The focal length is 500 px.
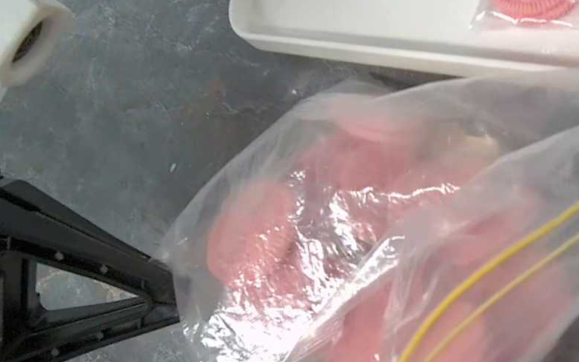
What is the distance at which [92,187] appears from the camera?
431 millimetres

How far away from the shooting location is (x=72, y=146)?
0.469 meters

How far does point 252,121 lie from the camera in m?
0.335

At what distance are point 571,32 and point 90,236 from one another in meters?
0.218

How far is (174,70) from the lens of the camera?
409 millimetres

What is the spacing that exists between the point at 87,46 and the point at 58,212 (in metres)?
0.336

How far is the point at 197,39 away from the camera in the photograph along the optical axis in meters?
0.403

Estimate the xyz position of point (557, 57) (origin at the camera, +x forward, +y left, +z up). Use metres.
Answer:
(0.211, -0.122, 0.053)

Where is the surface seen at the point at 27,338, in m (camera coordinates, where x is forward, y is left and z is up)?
(0.209, 0.095, -0.057)

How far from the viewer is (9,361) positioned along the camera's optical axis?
0.661 feet

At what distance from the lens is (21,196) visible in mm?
205

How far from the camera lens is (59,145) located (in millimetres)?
483

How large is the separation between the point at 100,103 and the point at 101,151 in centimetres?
4.7

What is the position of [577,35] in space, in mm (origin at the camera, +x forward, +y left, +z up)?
(208, -131, 62)

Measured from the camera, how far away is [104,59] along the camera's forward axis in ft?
1.579

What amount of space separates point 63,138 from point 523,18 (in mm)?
397
